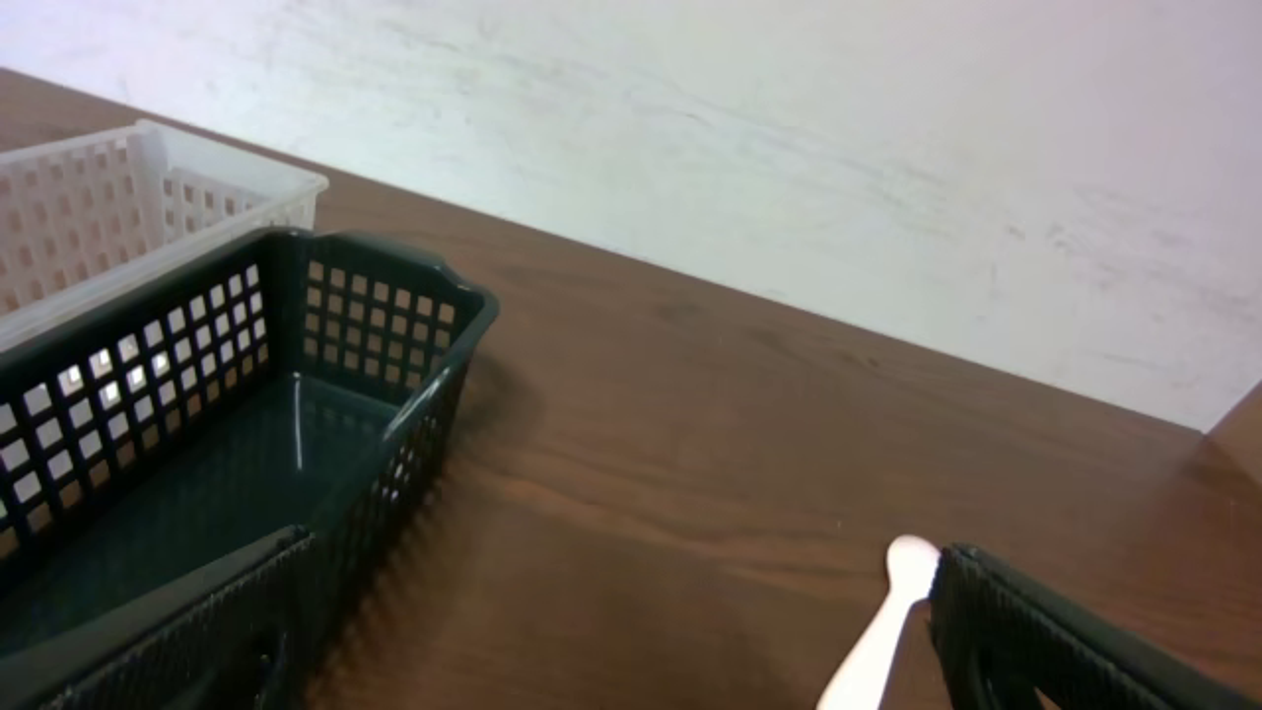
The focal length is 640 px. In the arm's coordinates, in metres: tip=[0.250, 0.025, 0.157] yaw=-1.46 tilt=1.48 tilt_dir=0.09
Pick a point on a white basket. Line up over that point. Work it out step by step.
White basket: pixel (125, 198)
Where the gripper would land: below the image
Offset right in the image ~ -0.274 m
Offset up in the image ~ 0.287 m
Image right, in the arm's axes = (cos(yaw), sin(yaw)) = (cos(-1.46), sin(-1.46)) = (0.111, -0.994)
Image up, in the arm's axes = (-sin(yaw), cos(yaw)) = (0.994, 0.111)
Move = offset right * image right + offset up * image up = -0.274 * (0.111, -0.994) + 0.287 * (0.994, 0.111) = (0.255, 0.304) m
New position = tip + move = (0.250, 0.025) + (0.255, 0.304) = (0.505, 0.329) m
Distance to move = sqrt(0.255**2 + 0.304**2) = 0.397 m
Lined up to begin with (within 0.02 m)? 0.397 >= 0.02, so no
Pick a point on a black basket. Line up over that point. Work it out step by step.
Black basket: pixel (247, 391)
Where the gripper would land: below the image
Offset right in the image ~ -0.170 m
Offset up in the image ~ 0.207 m
Image right, in the arm's axes = (cos(yaw), sin(yaw)) = (cos(-1.46), sin(-1.46)) = (0.111, -0.994)
Image up, in the arm's axes = (-sin(yaw), cos(yaw)) = (0.994, 0.111)
Move = offset right * image right + offset up * image up = -0.170 * (0.111, -0.994) + 0.207 * (0.994, 0.111) = (0.187, 0.192) m
New position = tip + move = (0.250, 0.025) + (0.187, 0.192) = (0.437, 0.217) m
Distance to move = sqrt(0.187**2 + 0.192**2) = 0.268 m
Lined up to begin with (within 0.02 m)? 0.268 >= 0.02, so no
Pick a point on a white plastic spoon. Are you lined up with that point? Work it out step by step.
White plastic spoon: pixel (910, 590)
Where the gripper would land: below the image
Offset right in the image ~ 0.192 m
Offset up in the image ~ 0.172 m
Image right, in the arm's axes = (cos(yaw), sin(yaw)) = (cos(-1.46), sin(-1.46)) = (0.111, -0.994)
Image up, in the arm's axes = (-sin(yaw), cos(yaw)) = (0.994, 0.111)
Move = offset right * image right + offset up * image up = 0.192 * (0.111, -0.994) + 0.172 * (0.994, 0.111) = (0.192, -0.172) m
New position = tip + move = (0.250, 0.025) + (0.192, -0.172) = (0.442, -0.147) m
Distance to move = sqrt(0.192**2 + (-0.172)**2) = 0.258 m
Lined up (within 0.02 m)? 0.258 >= 0.02, so no
